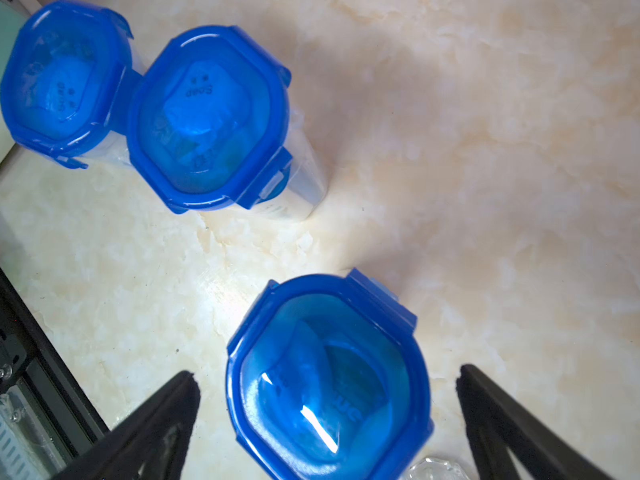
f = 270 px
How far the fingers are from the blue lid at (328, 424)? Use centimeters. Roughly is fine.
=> 3 cm
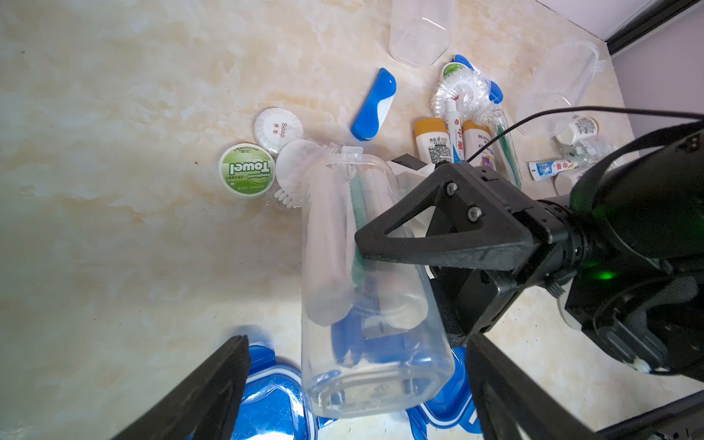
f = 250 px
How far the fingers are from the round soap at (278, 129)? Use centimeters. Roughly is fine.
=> 20 cm
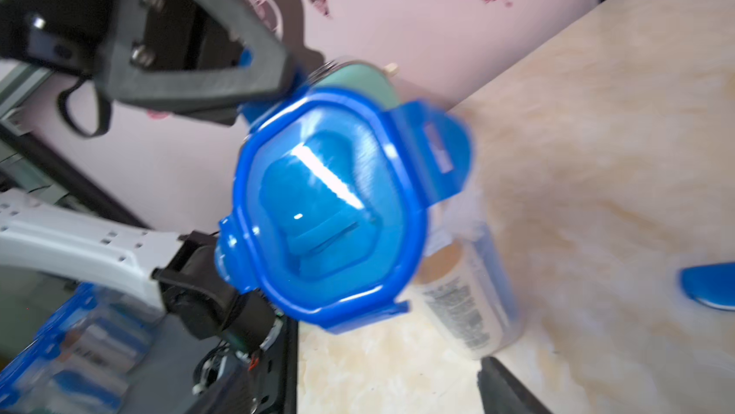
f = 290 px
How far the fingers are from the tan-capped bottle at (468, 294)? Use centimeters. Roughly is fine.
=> 12 cm
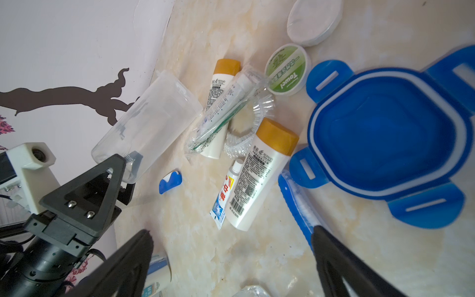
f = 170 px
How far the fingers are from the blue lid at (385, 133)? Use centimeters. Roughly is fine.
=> 13 cm
